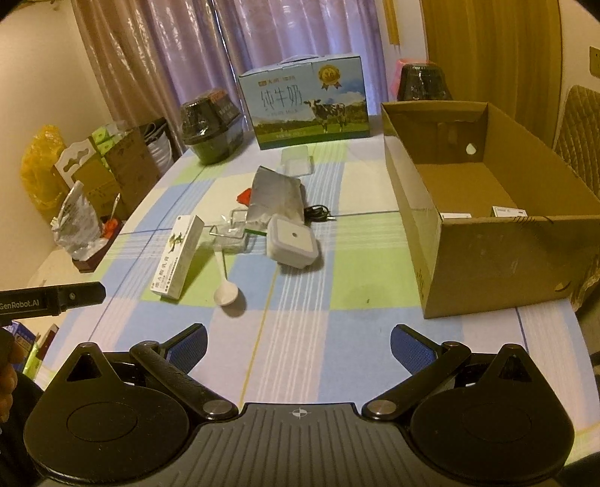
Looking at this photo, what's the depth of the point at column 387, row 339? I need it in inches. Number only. 11
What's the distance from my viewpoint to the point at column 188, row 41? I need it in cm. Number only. 114
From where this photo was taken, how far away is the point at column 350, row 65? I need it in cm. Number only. 48
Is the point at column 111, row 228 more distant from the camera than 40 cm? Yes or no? yes
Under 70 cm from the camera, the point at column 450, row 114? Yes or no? yes
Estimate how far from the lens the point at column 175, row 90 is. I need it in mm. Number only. 1357
